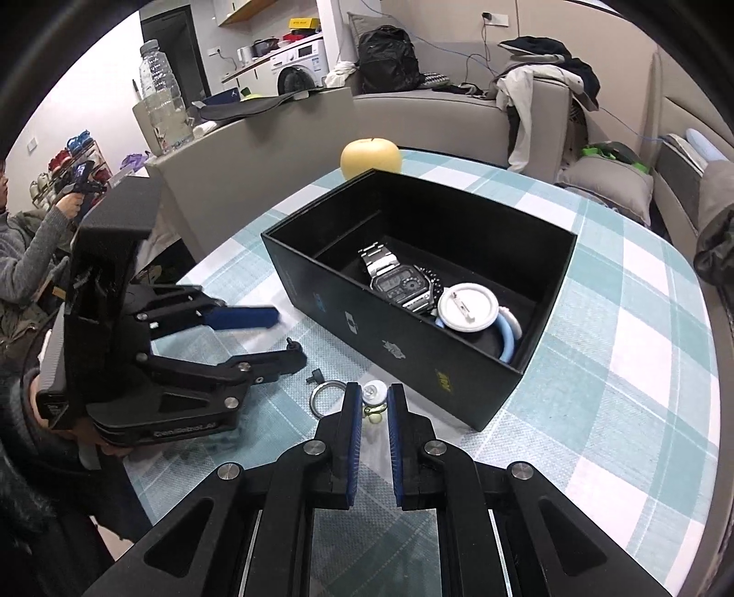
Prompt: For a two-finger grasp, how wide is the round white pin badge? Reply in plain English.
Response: The round white pin badge measures 43 mm across.

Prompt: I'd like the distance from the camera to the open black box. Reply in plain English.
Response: The distance between the camera and the open black box comes out to 141 mm.

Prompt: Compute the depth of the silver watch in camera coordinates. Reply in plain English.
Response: In this image, the depth of the silver watch is roughly 195 mm.

